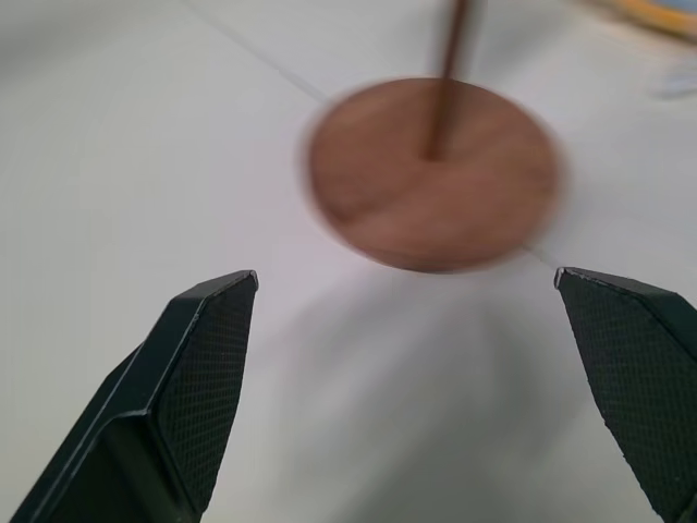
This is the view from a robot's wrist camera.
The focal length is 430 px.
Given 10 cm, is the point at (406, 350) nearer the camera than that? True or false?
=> false
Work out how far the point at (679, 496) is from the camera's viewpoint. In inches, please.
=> 2.6 in
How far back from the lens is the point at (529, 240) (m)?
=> 0.230 m
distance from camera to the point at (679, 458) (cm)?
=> 6.5 cm
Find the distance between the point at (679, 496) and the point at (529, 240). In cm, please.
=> 17.8 cm
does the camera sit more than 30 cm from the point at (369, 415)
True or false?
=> false
